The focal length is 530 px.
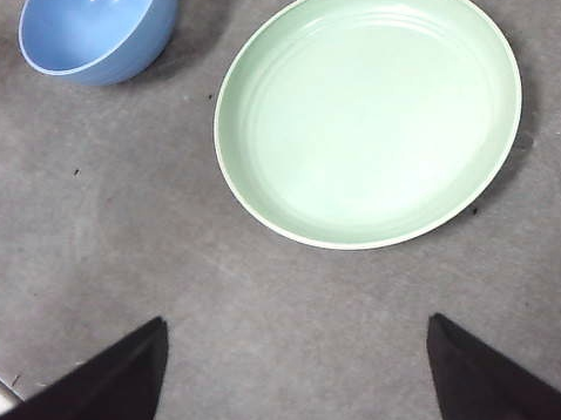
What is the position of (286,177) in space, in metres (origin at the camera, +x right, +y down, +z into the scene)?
(0.004, -0.022, 0.364)

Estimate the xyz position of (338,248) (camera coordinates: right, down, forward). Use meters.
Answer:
(0.035, 0.023, 0.318)

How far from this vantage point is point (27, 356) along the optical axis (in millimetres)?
380

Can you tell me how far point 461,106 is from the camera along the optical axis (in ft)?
1.128

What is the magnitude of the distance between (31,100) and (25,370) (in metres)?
0.230

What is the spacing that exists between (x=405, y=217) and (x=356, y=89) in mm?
103

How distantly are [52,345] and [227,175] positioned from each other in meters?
0.172

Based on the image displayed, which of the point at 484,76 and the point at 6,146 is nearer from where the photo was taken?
the point at 484,76

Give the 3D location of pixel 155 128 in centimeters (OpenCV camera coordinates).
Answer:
(-9.8, -6.4, 41.8)

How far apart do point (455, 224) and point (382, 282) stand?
2.29 inches

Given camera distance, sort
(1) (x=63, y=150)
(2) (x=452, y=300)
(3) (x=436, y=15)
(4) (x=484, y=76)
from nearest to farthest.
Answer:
(2) (x=452, y=300) < (4) (x=484, y=76) < (3) (x=436, y=15) < (1) (x=63, y=150)

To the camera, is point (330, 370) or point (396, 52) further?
point (396, 52)

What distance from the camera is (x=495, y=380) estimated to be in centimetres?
8.8

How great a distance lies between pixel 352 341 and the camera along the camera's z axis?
318mm

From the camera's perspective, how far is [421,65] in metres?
0.362

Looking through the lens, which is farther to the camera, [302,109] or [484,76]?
[302,109]

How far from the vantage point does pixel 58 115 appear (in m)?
0.452

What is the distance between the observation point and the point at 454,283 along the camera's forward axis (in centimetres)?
31.3

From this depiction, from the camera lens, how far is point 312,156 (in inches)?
14.34

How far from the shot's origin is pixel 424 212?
0.322m

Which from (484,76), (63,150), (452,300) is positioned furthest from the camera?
(63,150)

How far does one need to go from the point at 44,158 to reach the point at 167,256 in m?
0.150

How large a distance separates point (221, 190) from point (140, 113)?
0.105 m
